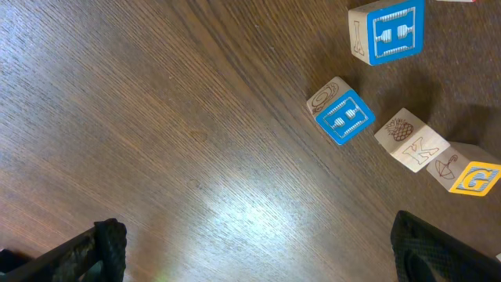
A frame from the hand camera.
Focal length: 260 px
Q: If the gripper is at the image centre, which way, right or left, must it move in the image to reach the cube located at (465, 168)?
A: right
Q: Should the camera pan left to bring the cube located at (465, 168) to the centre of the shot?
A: no
